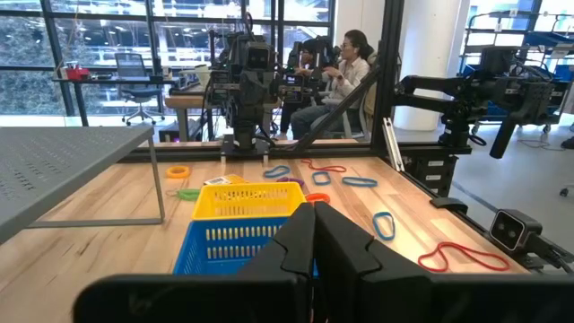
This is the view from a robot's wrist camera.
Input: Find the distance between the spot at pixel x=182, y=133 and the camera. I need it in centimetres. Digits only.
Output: 215.2
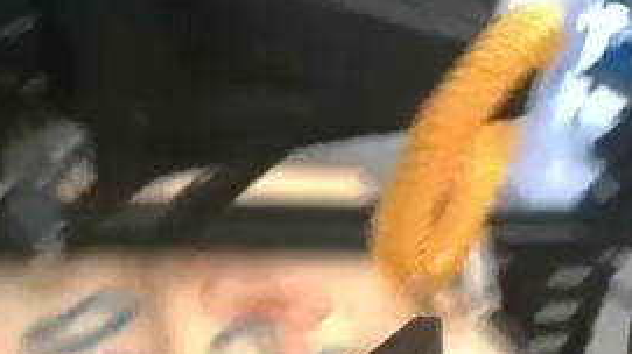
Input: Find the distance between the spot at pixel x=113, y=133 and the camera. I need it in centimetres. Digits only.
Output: 13.5
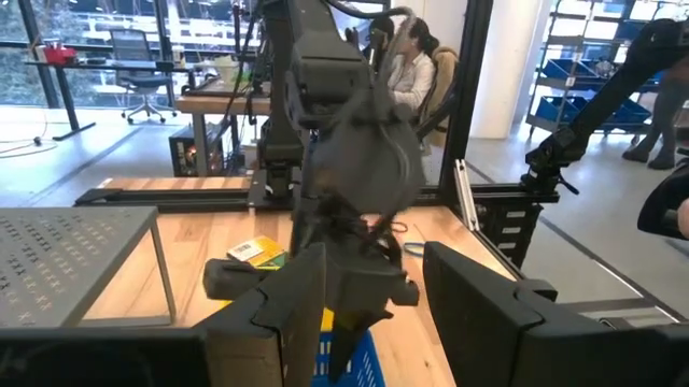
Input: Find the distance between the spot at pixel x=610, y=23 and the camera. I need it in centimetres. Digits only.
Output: 398.8
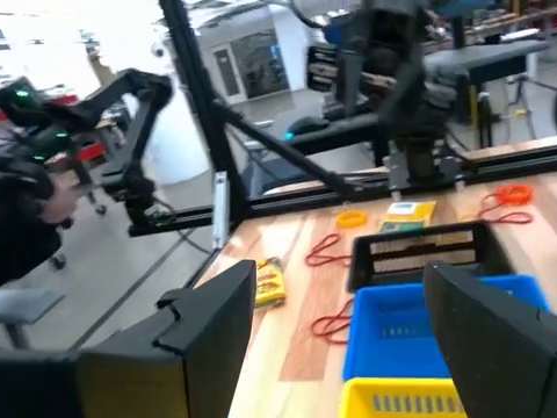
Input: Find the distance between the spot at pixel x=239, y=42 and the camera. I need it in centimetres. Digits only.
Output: 440.4
